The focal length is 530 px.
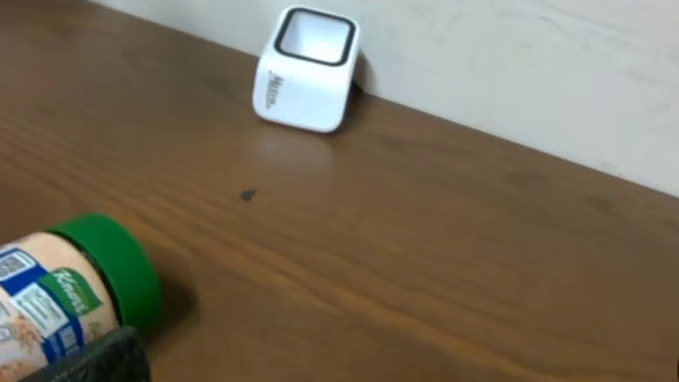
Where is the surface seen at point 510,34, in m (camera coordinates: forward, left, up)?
(0.532, -0.180, 0.164)

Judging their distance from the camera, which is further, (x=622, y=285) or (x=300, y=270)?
(x=622, y=285)

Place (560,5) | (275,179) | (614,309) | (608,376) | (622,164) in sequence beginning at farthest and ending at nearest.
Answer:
(622,164)
(560,5)
(275,179)
(614,309)
(608,376)

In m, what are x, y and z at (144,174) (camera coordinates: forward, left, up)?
(0.419, 0.145, 0.013)

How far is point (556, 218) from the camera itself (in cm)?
46.5

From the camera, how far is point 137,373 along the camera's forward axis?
0.326 feet

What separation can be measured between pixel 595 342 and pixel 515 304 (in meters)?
0.06

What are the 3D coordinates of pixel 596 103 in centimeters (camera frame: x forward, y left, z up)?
(53.2, -27.5, 9.4)

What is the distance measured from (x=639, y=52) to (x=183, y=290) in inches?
18.51

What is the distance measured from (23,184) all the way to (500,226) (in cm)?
35.7

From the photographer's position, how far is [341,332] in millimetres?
319

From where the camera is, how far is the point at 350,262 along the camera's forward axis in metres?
0.37

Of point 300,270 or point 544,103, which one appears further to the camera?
point 544,103

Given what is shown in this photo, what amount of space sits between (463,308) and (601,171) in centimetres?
31.7

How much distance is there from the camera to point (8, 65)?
52.5 cm

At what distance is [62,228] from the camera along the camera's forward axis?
0.27 meters

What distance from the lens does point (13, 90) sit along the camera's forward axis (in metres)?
0.49

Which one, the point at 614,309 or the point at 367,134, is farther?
the point at 367,134

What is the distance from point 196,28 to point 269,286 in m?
0.44

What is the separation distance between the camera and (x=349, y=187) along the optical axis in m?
0.45

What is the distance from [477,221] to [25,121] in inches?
14.83

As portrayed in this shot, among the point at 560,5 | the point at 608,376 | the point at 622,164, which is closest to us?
the point at 608,376

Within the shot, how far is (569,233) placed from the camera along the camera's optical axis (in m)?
0.45
